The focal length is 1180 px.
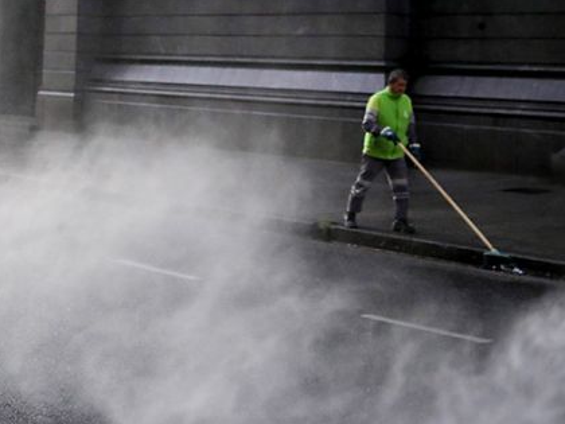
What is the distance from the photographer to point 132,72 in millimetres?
25875

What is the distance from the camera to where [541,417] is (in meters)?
5.78

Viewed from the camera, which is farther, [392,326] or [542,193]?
[542,193]

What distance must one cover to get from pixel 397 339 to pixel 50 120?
67.3ft

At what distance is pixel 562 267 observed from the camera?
1034cm

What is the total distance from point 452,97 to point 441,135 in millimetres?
704

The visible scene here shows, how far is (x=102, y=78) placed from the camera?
26486 millimetres

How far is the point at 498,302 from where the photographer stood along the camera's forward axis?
9.18m

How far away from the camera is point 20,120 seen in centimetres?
2795

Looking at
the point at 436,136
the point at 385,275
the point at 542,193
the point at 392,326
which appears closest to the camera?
the point at 392,326

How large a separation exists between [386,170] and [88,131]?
1457cm

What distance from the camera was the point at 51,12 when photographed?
27.0 metres

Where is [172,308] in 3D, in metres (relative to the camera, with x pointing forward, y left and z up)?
(8.58, 0.78, -0.69)

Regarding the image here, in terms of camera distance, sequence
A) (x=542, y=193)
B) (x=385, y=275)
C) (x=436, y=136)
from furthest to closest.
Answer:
1. (x=436, y=136)
2. (x=542, y=193)
3. (x=385, y=275)

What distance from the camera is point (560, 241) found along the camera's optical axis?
1172 cm

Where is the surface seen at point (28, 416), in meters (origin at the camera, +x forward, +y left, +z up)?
(5.79, 1.20, -0.97)

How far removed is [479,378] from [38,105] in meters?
22.4

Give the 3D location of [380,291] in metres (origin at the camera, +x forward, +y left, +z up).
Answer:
(9.62, -0.80, -0.65)

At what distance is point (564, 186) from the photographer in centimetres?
1717

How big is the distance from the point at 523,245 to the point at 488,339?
12.9ft

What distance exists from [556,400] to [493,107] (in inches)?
532

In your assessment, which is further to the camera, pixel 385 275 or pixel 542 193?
pixel 542 193
